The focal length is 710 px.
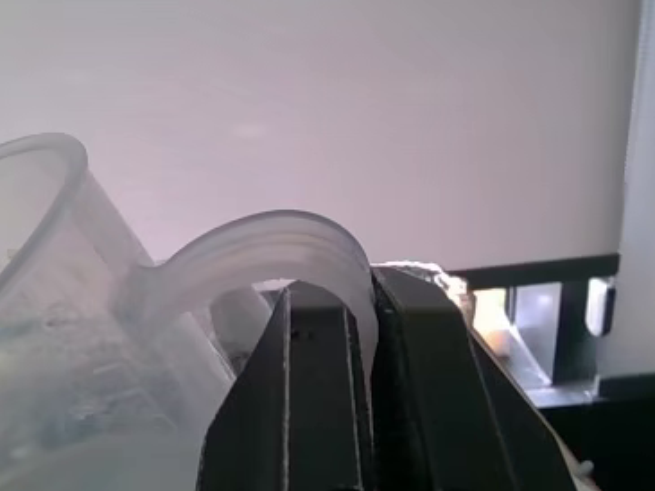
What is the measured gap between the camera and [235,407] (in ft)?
0.217

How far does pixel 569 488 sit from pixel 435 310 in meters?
0.024

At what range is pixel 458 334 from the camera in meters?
0.076

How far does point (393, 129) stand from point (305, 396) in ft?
2.424

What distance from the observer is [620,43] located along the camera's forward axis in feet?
2.621

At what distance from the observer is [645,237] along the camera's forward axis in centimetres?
88.5

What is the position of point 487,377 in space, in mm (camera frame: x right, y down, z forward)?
(16, 13, 71)

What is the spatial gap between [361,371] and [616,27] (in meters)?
0.821

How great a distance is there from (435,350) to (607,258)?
0.880 m

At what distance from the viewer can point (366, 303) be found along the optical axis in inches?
3.38

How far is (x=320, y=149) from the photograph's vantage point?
0.779 meters

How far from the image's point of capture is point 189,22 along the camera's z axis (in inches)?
27.69

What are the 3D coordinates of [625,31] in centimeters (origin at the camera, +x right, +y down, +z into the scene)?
(32.3, -23.3, 79.4)

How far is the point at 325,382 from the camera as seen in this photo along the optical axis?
69 mm

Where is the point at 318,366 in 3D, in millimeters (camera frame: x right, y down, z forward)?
(-1, 12, 70)

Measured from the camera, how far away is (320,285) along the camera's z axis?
0.087m

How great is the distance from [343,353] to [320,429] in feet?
0.035
